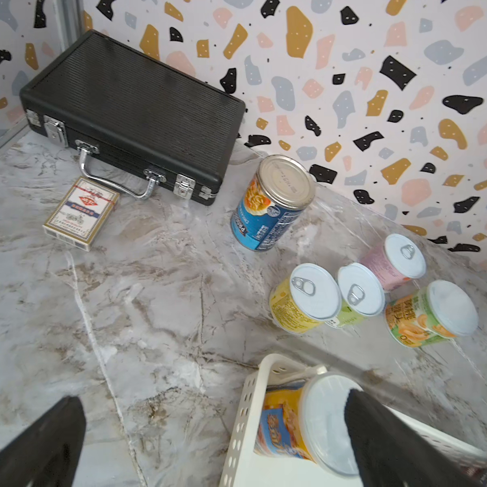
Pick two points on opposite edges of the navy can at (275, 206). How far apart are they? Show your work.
Physical size: about 7.6 cm
Edges: (246, 190), (296, 218)
Apparent size = sqrt((296 - 246)^2 + (218 - 190)^2) = 57 px
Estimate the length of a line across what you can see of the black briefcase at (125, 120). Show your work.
Physical size: about 29.0 cm
Edges: (35, 77), (226, 168)
Apparent size = sqrt((226 - 35)^2 + (168 - 77)^2) = 212 px
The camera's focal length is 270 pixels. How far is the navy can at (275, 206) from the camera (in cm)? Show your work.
Distance from the camera = focal length * physical size / apparent size = 270 * 7.6 / 57 = 36.0 cm
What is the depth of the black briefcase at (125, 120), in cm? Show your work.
Distance from the camera = focal length * physical size / apparent size = 270 * 29.0 / 212 = 36.9 cm
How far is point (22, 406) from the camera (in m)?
0.270
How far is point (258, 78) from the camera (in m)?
0.474
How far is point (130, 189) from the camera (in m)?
0.420
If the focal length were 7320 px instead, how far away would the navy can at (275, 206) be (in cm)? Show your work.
Distance from the camera = focal length * physical size / apparent size = 7320 * 7.6 / 57 = 976.0 cm
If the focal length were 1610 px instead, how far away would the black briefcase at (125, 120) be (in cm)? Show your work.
Distance from the camera = focal length * physical size / apparent size = 1610 * 29.0 / 212 = 220.2 cm
